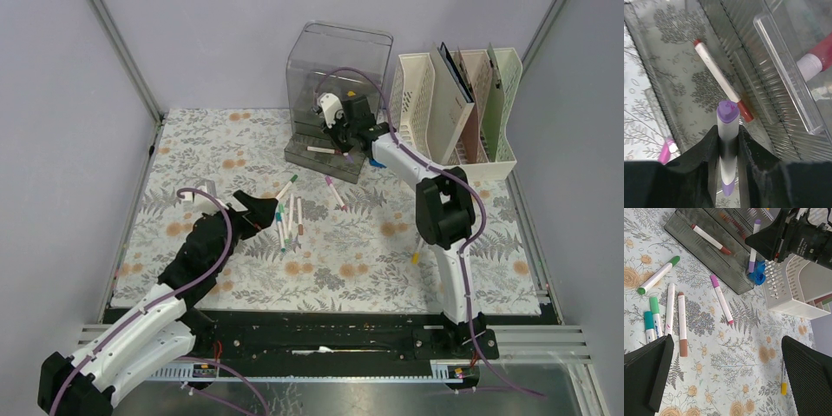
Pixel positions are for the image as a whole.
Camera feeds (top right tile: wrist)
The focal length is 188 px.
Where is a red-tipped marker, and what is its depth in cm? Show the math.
Position in the image: (721, 80)
Edges: (695, 40), (750, 121)
Size in the image = √((750 - 695)² + (121 - 40)²) = 98 px
True size ≈ 12.2 cm
Depth = focal length × true size / size in the image = 188 × 12.2 / 98 = 23.4 cm
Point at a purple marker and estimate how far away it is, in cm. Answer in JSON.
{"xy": [727, 121], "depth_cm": 10.4}
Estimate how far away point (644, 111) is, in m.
0.233
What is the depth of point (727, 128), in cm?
10.8
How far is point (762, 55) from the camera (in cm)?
11.9
